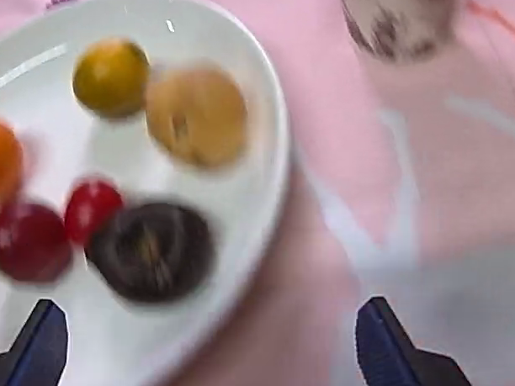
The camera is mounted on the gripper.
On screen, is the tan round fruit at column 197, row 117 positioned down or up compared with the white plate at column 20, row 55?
down

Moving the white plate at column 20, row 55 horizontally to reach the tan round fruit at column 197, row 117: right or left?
right

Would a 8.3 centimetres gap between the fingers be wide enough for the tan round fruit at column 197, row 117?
Yes.

